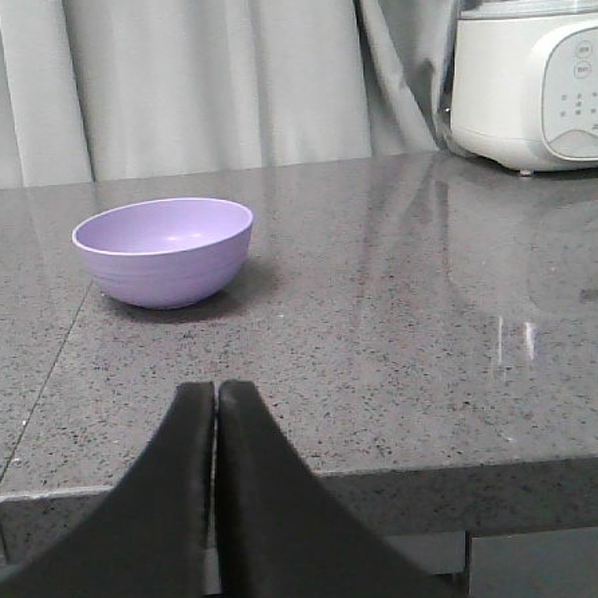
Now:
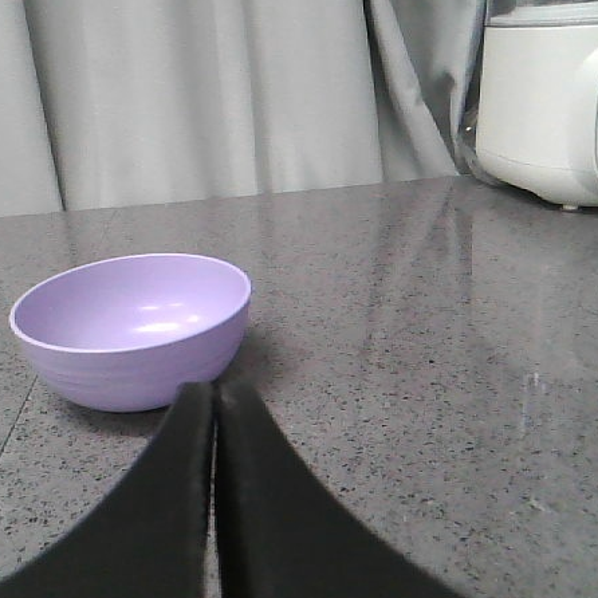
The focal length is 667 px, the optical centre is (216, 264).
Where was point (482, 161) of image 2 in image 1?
[455, 136]
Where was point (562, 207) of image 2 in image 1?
[519, 172]
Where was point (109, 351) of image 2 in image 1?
[149, 253]
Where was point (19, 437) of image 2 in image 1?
[80, 325]
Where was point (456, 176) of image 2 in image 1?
[436, 150]
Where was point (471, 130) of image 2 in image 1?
[448, 110]
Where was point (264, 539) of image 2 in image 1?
on the gripper
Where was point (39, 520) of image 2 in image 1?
[101, 368]
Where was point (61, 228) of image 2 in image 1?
[93, 194]
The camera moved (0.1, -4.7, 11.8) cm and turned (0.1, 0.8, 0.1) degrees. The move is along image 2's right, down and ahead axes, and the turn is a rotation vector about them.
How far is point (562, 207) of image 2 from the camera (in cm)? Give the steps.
Match in image 1: (519, 172)
Lens distortion: small
With the camera's turn undone = (519, 172) rotated by (-0.1, -0.8, -0.1) degrees = (508, 173)
Shift in x = 508 - 562 = -54 px
Pixels from centre = 508 - 216 = 292 px
Depth = (focal length * move right - pixels from centre * move ahead) / shift = (667 * 0.1 - 292 * 11.8) / (-54) = (66.7 - 3445.6) / (-54) = -3378.9 / (-54) = 62.6 cm
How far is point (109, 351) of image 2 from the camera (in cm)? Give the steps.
Match in image 1: (149, 253)
Lens distortion: small
With the camera's turn undone = (149, 253) rotated by (-0.1, -0.8, -0.1) degrees = (140, 254)
Shift in y = 254 - 351 = -97 px
Pixels from centre = 254 - 264 = -10 px
Depth = (focal length * move down - pixels from centre * move ahead) / shift = (667 * (-4.7) - (-10) * 11.8) / (-97) = (-3134.9 - (-118)) / (-97) = -3016.9 / (-97) = 31.1 cm
